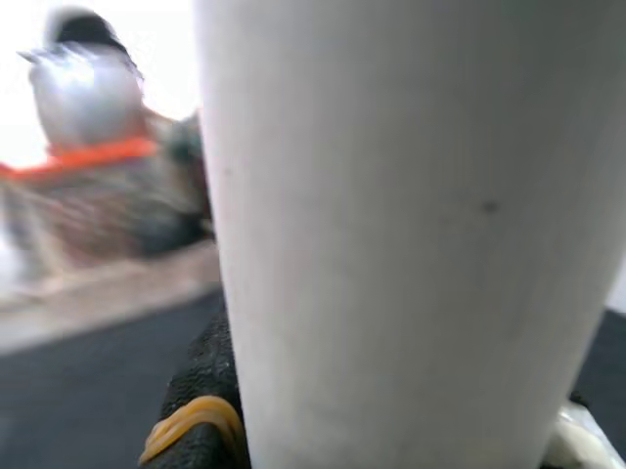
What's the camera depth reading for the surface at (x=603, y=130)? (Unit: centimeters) It's 4.1 centimetres away.
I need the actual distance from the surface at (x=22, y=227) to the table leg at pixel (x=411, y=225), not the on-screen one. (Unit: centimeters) Somewhere around 111.1 centimetres.
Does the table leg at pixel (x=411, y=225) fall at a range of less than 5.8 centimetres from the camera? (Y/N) Y
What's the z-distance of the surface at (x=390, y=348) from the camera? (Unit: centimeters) Approximately 5.0 centimetres.
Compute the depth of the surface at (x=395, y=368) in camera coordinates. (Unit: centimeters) Depth: 5.2 centimetres.
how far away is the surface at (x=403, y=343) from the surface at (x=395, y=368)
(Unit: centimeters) About 0.4 centimetres.
